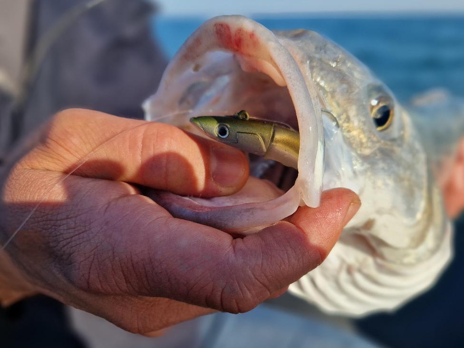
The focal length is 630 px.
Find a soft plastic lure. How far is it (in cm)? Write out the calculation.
Pixel: (253, 136)
Edges: (192, 117), (298, 150)
Size in the image = sqrt((298 - 192)^2 + (150 - 117)^2) = 111 px
True size ≈ 3.6 cm
Distance from the camera = focal length * true size / size in the image = 630 * 3.6 / 111 = 20.4 cm
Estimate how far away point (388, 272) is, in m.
0.31
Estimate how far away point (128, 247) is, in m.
0.20
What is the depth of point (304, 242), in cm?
20.1
